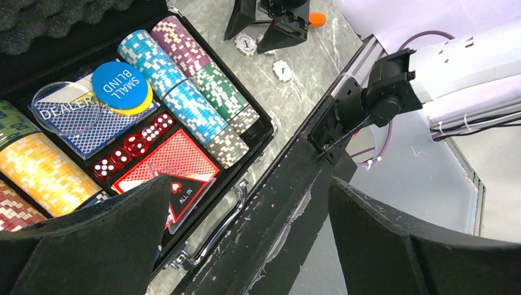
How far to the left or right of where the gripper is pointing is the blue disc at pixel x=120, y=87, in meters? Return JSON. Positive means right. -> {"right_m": -0.132}
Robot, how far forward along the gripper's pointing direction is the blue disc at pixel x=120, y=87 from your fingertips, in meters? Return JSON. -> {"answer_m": 0.128}
